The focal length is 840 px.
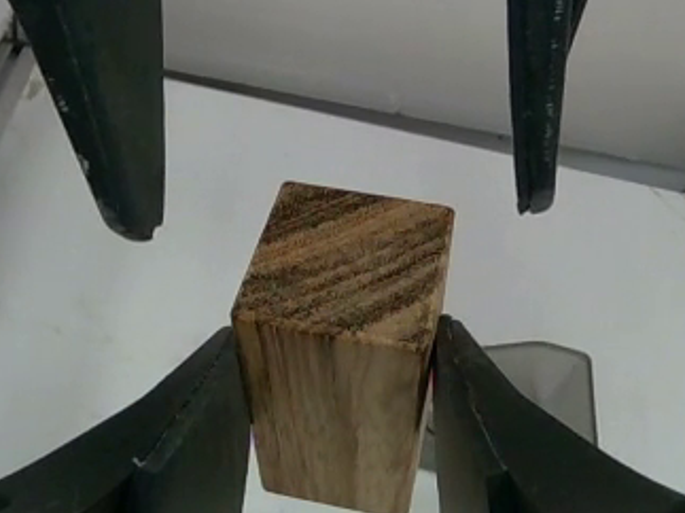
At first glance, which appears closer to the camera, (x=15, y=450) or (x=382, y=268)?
(x=382, y=268)

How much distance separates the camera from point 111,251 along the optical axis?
1.902ft

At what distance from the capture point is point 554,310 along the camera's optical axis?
0.652 m

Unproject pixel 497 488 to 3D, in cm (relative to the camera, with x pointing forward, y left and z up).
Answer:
(7.7, -1.4, -2.1)

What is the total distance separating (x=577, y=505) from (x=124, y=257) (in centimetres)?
53.6

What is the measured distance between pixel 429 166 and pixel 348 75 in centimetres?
15.3

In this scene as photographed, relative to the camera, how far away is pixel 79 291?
550 mm

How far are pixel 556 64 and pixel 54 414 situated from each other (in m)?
0.434

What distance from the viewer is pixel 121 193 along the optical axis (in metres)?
0.139

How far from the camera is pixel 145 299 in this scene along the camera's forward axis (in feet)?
1.837

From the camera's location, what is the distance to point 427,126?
86.0 cm

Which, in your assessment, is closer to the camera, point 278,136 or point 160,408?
point 160,408

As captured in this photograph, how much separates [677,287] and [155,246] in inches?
17.07

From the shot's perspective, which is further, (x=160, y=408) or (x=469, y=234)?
(x=469, y=234)

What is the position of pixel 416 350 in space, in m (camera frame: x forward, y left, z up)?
(0.123, -0.011, -0.014)

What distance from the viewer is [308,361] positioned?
0.427 ft

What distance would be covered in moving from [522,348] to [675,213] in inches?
12.66

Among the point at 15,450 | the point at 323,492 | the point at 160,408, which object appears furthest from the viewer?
the point at 15,450

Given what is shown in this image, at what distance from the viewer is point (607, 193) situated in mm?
770

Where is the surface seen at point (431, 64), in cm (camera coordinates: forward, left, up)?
(81.2, -8.7, 18.8)

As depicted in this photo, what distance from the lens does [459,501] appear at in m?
0.103

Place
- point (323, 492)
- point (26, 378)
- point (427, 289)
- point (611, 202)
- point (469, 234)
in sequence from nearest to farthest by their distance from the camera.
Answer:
point (427, 289) < point (323, 492) < point (26, 378) < point (469, 234) < point (611, 202)

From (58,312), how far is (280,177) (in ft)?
0.699
